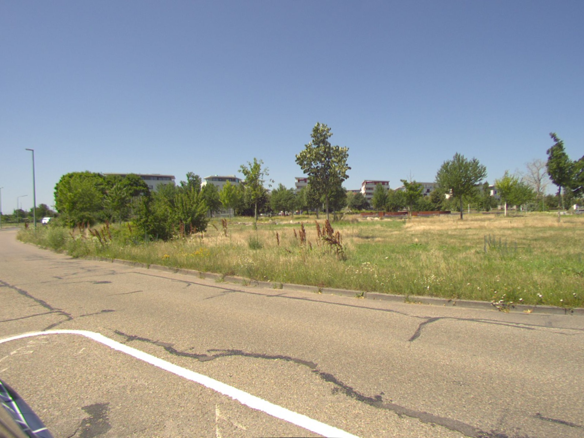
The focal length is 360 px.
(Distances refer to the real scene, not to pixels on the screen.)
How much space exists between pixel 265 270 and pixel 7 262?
1303cm

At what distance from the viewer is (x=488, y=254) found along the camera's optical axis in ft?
34.2

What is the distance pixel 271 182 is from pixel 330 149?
1135cm

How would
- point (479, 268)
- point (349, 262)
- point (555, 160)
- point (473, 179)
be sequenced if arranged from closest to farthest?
1. point (479, 268)
2. point (349, 262)
3. point (555, 160)
4. point (473, 179)

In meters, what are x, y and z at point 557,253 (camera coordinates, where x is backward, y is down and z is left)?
(-10.57, 0.99, -7.82)

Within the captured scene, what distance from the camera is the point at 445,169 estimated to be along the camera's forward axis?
40.0m

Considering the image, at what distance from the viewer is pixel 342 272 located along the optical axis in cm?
825

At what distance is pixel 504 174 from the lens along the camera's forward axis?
51.6 m

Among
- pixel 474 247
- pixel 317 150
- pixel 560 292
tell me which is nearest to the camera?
pixel 560 292

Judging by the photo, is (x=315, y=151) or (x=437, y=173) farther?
(x=437, y=173)

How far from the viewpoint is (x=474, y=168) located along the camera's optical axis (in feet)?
127

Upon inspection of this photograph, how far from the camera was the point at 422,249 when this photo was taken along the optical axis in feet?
42.4

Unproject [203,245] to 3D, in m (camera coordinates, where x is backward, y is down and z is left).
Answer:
(-15.00, 1.07, 3.62)

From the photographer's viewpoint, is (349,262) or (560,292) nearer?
(560,292)

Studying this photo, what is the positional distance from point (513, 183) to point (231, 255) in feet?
171

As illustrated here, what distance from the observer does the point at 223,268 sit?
996cm

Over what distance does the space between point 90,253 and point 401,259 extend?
44.2ft

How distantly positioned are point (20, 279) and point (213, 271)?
5453 mm

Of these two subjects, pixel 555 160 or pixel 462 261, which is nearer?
pixel 462 261

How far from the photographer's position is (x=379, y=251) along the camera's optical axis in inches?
503

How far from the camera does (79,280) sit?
993cm

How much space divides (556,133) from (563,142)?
2.61 ft

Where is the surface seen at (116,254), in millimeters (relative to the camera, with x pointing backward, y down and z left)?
(-14483, 1349, 6883)
